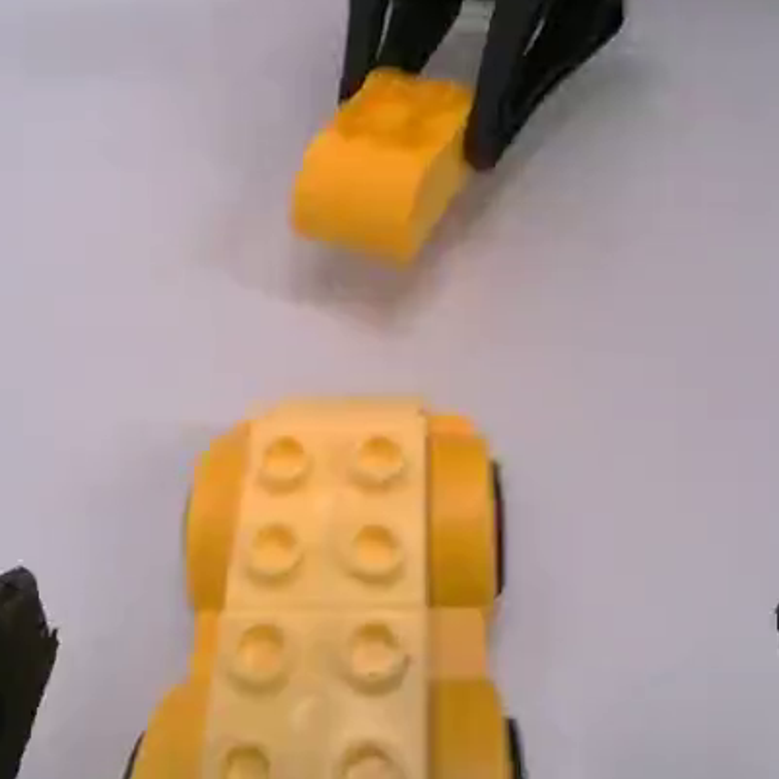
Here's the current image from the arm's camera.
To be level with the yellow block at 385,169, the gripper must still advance 0.11 m.
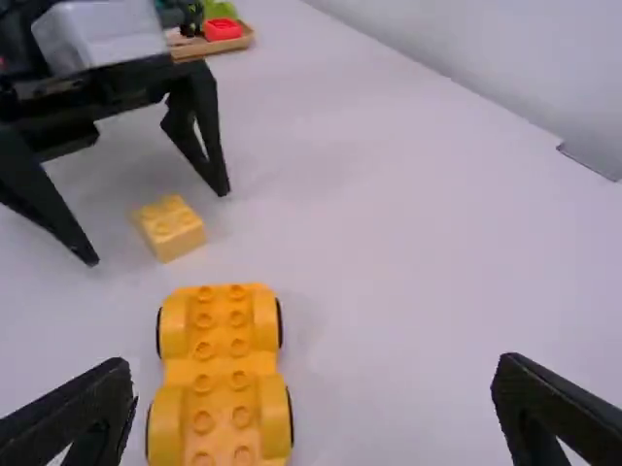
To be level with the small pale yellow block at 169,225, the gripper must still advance 0.14 m.
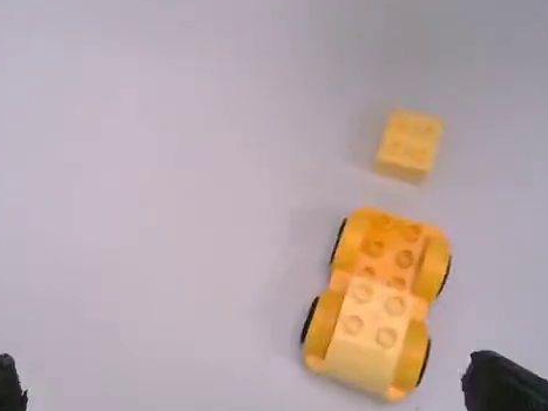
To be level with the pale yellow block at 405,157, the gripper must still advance 0.19 m.
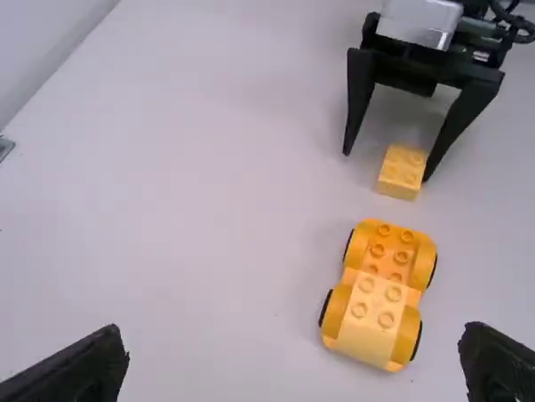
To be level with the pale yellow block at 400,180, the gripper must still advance 0.18 m.
